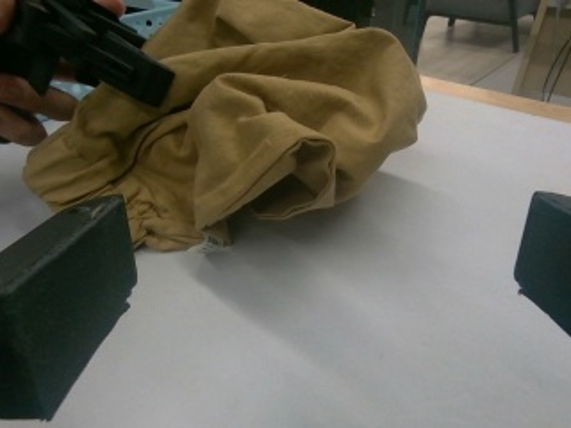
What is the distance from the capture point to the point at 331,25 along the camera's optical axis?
0.249 metres

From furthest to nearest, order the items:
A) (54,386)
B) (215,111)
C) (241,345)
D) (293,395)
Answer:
(215,111) → (241,345) → (293,395) → (54,386)

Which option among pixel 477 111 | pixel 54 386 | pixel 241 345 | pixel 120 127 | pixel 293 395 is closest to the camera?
pixel 54 386

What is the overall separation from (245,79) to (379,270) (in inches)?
5.24

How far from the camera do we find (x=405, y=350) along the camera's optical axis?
0.182m

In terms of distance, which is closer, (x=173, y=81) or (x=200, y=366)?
(x=200, y=366)

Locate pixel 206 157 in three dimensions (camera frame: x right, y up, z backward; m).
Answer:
(-0.043, 0.031, -0.215)

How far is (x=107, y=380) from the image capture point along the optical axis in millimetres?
179

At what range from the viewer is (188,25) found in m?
0.253

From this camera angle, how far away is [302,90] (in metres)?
0.219

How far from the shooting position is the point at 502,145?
337 millimetres

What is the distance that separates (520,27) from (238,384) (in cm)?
393.2

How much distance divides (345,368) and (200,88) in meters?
0.176

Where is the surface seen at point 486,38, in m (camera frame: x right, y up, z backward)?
(1.689, 1.479, -3.188)

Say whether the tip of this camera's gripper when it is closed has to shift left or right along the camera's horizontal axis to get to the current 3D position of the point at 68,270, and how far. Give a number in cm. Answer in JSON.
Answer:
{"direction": "left", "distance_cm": 4.9}

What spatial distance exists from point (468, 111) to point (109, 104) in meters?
0.341

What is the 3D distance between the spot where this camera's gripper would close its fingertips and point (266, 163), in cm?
8.5

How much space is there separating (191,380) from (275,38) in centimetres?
20.2

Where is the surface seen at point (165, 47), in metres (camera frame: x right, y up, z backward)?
(-0.078, 0.108, -0.253)

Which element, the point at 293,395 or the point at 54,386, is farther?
the point at 293,395

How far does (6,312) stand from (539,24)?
5.306 feet

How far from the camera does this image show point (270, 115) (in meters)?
0.201

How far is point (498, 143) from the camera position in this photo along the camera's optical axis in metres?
0.341

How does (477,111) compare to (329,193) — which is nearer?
(329,193)

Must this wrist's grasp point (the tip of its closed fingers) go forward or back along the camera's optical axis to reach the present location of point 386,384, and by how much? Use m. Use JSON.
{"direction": "forward", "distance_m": 0.057}

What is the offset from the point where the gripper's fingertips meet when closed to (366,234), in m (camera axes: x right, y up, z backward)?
(0.041, -0.007, -0.138)

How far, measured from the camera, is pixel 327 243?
0.808 ft
